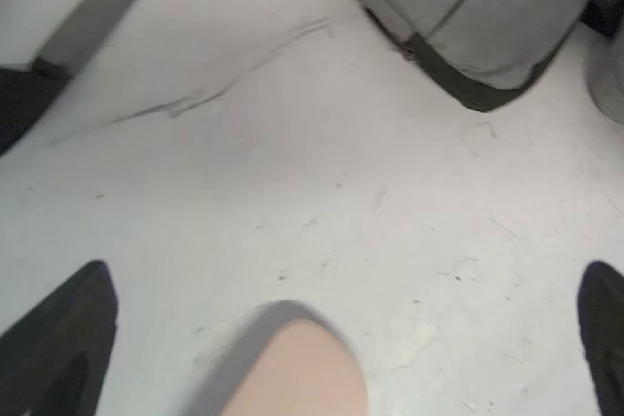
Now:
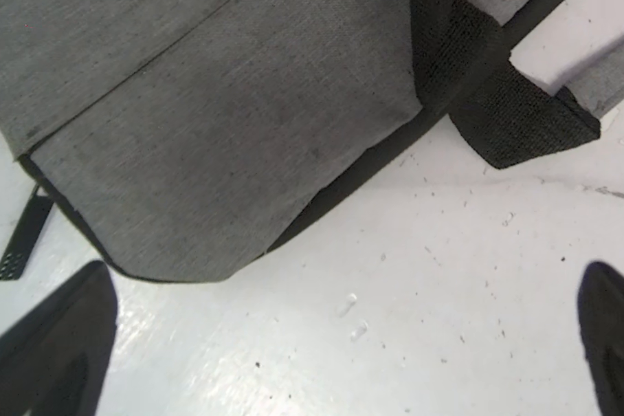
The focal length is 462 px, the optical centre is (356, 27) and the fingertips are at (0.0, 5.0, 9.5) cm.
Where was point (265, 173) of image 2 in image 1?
out of view
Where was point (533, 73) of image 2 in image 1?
[7, 58]
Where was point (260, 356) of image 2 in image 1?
out of view
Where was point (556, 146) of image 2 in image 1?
[40, 108]
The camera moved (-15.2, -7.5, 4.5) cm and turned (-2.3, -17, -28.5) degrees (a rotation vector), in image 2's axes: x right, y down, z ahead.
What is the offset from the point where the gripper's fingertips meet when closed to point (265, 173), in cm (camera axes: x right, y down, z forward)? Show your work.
Match in image 1: out of view, so can't triangulate
Depth by eye: about 14.6 cm
Right of the camera: about -2.9 cm
Down from the camera: about 4.3 cm
Offset = (right, down, depth) - fingertips = (-2.9, 4.3, 14.6) - (0.0, 5.0, 9.5) = (-2.9, -0.7, 5.1) cm
Is that point where the fingertips would close? no
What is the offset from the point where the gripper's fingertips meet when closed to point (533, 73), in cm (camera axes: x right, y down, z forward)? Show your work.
Match in image 1: (7, 58)
Lens distortion: small
Corrected for the turn = (7, 58) rotated by (2.3, 17, 28.5) degrees = (208, -78)
Disparity in x = 208 - 533 = -325 px
Pixels from centre = 208 - 356 = -148 px
Depth = (focal length * move right - pixels from centre * move ahead) / disparity = (462 * (-15.2) - (-148) * 4.5) / (-325) = (-7022.4 - (-666)) / (-325) = -6356.4 / (-325) = 19.6 cm
Right of the camera = (x - centre x) * depth / focal length = (533 - 356) * 19.6 / 462 = 7.5 cm
Down from the camera = (y - centre y) * depth / focal length = (73 - 27) * 19.6 / 462 = 2.0 cm
Offset = (right, down, depth) - fingertips = (7.5, 2.0, 19.6) - (0.0, 5.0, 9.5) = (7.5, -3.0, 10.1) cm
Is that point where the fingertips would close? no
